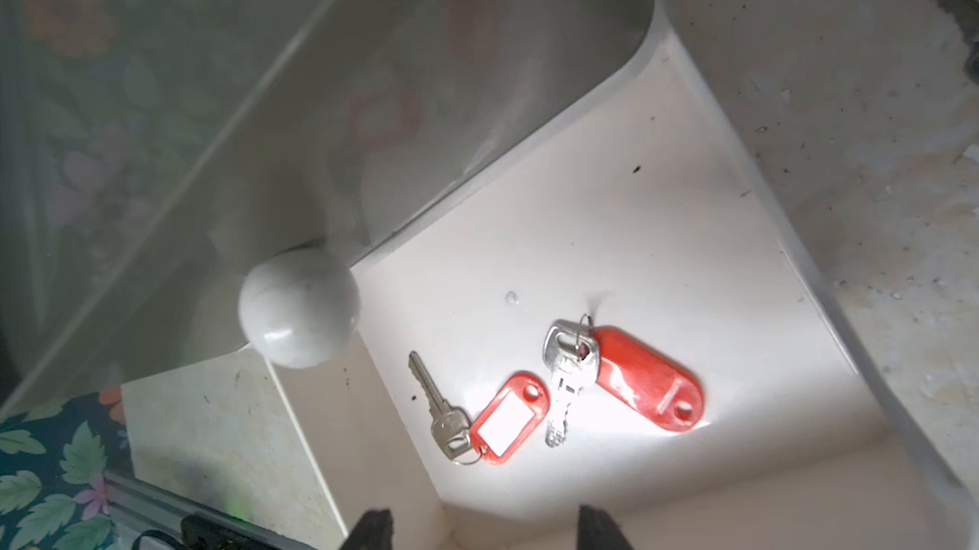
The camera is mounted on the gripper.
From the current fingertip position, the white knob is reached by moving 0.041 m left, 0.038 m up and 0.029 m forward.
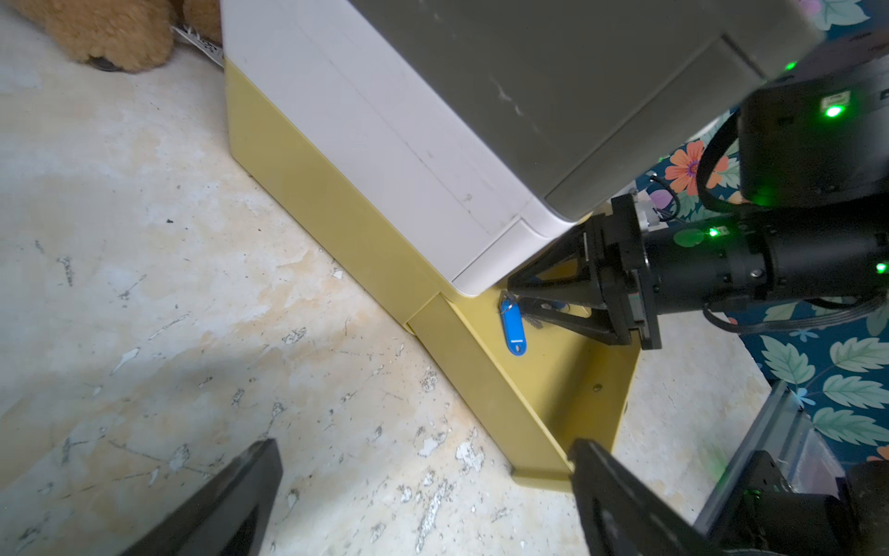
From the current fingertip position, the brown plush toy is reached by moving 0.199 m left, 0.131 m up and 0.176 m forward.
